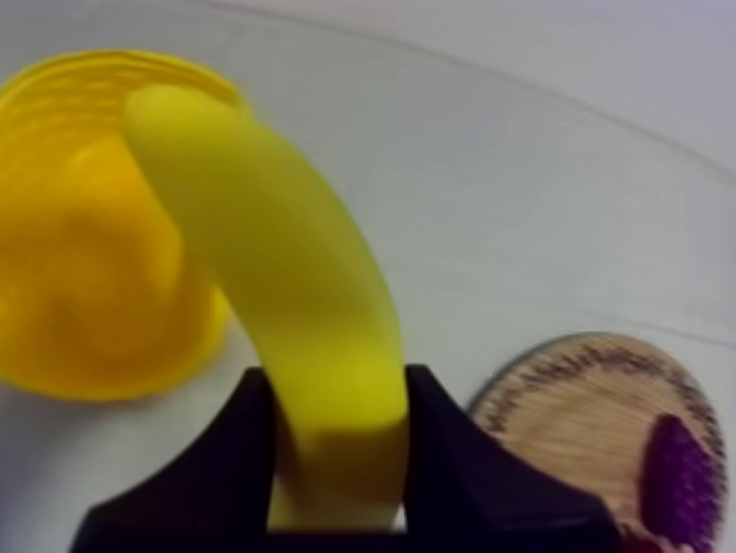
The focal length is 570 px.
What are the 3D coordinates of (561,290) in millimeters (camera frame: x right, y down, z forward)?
(180, 13, 506)

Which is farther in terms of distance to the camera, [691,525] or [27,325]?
[691,525]

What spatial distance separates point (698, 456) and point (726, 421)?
103 mm

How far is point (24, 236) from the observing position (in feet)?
1.228

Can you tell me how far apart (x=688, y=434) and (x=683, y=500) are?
0.210 feet

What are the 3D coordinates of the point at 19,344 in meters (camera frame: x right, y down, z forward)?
(-0.228, 0.045, 0.321)

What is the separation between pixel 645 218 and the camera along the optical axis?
1.800ft

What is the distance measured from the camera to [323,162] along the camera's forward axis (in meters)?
0.490

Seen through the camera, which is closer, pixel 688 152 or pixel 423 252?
pixel 423 252

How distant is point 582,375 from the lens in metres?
0.474

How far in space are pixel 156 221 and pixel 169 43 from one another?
0.637 feet

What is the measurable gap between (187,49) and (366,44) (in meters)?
0.174

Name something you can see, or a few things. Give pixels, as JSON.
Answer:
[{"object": "banana", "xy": [275, 250]}]

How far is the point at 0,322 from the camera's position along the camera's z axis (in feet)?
1.075

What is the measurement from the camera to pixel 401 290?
476 mm

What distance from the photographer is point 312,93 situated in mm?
505

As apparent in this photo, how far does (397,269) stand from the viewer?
0.480 metres

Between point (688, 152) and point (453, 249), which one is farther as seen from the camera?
point (688, 152)
